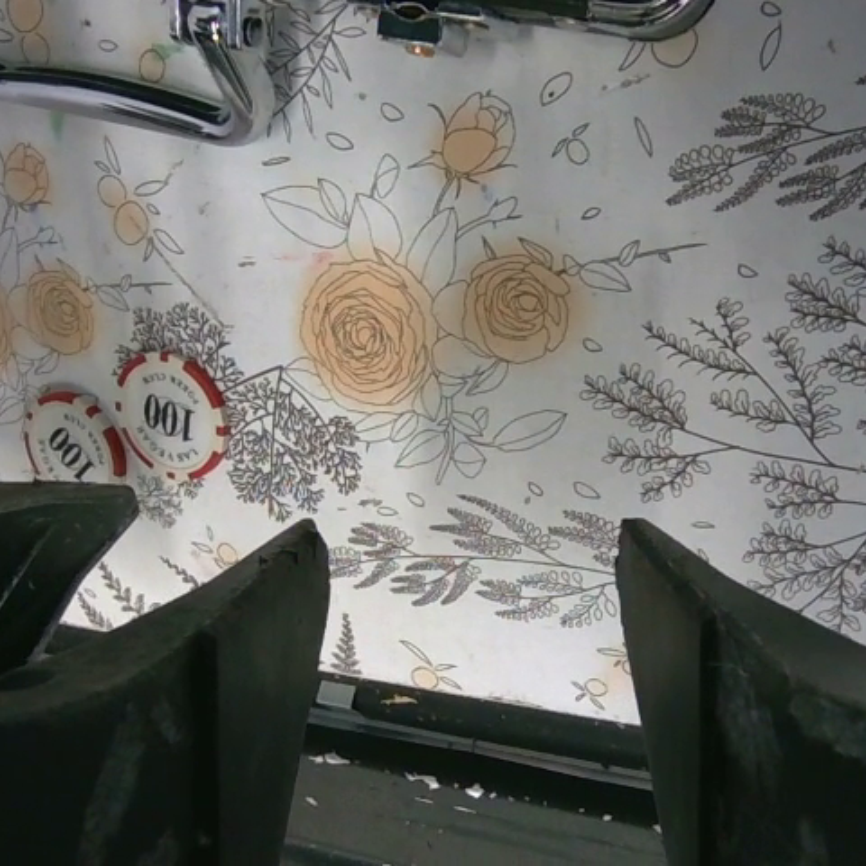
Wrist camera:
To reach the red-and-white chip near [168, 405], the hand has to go left.
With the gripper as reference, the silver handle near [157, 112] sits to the left.
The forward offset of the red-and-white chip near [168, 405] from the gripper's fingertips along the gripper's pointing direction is 7.5 centimeters.
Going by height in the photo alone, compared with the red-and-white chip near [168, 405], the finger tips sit lower.
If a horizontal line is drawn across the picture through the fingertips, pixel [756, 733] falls below it.
